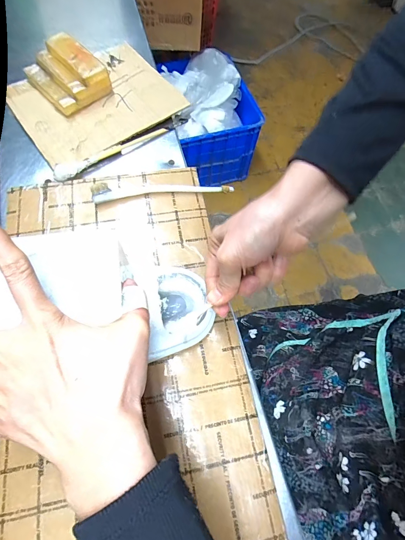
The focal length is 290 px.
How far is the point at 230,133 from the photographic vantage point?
1059 millimetres

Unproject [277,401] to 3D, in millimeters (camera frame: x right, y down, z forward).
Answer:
(86, 152, 333)

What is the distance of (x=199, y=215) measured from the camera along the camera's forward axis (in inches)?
13.87

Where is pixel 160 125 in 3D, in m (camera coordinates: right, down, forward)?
(-0.058, -0.200, 0.398)

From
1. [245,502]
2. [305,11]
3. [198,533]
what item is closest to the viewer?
[198,533]

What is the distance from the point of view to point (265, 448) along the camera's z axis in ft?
0.870

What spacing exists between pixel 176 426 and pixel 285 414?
0.457 feet

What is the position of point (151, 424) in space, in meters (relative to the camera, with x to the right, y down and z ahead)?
(-0.046, 0.141, 0.264)

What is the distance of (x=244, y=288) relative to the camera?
0.820 feet

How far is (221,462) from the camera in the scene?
25.7 cm

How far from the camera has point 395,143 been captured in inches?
8.50

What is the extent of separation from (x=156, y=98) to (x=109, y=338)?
14.73 inches

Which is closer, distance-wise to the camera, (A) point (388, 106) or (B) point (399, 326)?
(A) point (388, 106)

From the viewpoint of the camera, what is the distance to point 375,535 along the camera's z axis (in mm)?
278

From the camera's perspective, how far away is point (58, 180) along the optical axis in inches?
14.00

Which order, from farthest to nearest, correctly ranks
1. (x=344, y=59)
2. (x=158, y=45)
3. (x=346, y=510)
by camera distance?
(x=344, y=59) → (x=158, y=45) → (x=346, y=510)

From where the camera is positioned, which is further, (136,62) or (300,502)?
(136,62)

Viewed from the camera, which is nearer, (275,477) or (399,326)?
(275,477)

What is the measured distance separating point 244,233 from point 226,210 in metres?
1.111

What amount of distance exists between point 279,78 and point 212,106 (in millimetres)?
859

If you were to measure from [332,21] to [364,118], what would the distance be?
2.499 m

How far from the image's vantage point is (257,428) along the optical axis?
0.886 ft

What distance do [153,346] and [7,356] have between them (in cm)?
12.2
